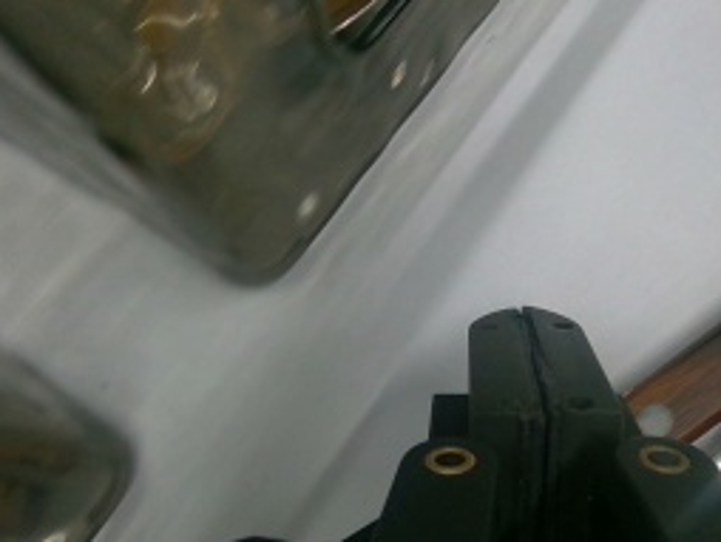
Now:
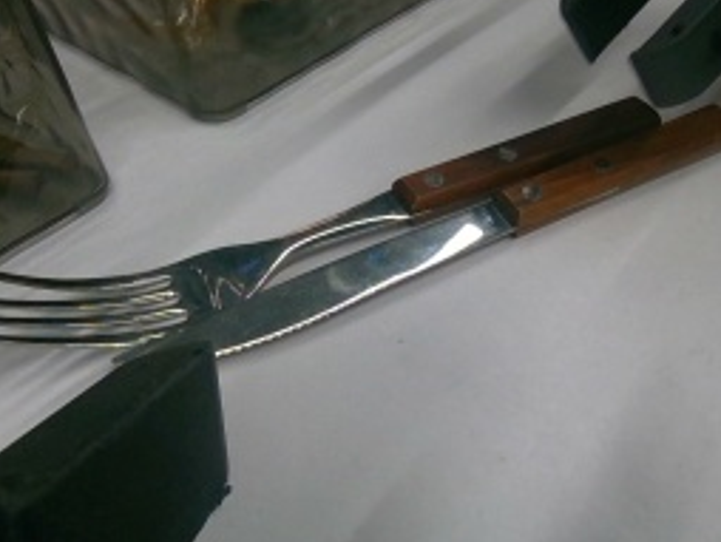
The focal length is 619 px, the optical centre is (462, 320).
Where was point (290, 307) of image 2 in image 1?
out of view
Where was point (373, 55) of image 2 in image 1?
[485, 77]
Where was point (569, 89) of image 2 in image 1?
out of view
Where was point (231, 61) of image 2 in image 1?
[275, 208]
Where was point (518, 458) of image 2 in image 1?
out of view
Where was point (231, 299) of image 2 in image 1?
out of view
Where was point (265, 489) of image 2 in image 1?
out of view
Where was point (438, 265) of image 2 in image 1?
out of view
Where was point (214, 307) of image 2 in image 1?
out of view
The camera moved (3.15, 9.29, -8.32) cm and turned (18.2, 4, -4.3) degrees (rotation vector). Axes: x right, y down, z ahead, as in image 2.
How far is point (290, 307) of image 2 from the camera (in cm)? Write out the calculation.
Match in image 1: out of view, so can't triangulate
Depth ≈ 15.8 cm
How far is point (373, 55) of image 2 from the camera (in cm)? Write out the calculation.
Match in image 1: (485, 77)
Lens distortion: small
Corrected for the turn = (485, 77) rotated by (-18.2, -4, 4.3) degrees = (451, 286)
Shift in y = 286 - 55 = 231 px
Pixels from centre = 286 - 320 = -34 px
Depth = (focal length × move down - pixels from centre × move ahead) / shift = (619 × 9.29 - (-34) × (-8.32)) / 231 = (5750.51 - 282.88) / 231 = 5467.63 / 231 = 23.7 cm
